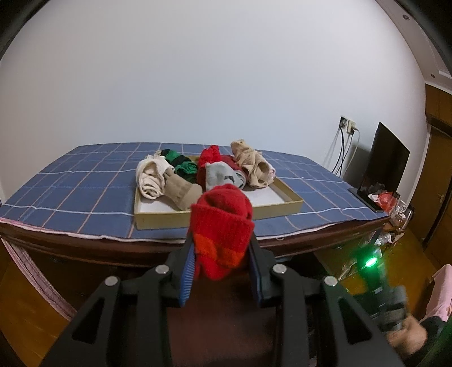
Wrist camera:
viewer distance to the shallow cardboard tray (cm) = 23.2
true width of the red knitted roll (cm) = 3.9
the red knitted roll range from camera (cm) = 10.2
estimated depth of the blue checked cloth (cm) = 27.5
